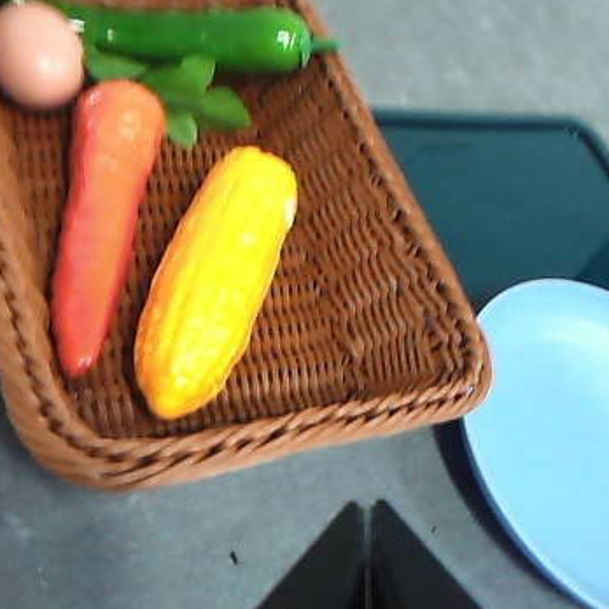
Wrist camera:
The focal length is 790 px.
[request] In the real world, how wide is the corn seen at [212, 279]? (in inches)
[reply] Roughly 1.8 in.
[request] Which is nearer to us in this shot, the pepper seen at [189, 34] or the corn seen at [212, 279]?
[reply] The corn, by the look of it.
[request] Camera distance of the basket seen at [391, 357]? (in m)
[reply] Roughly 0.370 m.
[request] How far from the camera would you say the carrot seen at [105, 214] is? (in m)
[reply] About 0.329 m.
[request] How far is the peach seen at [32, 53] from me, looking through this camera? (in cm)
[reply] About 35.1 cm from the camera.
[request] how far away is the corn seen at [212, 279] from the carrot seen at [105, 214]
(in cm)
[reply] roughly 5.4 cm
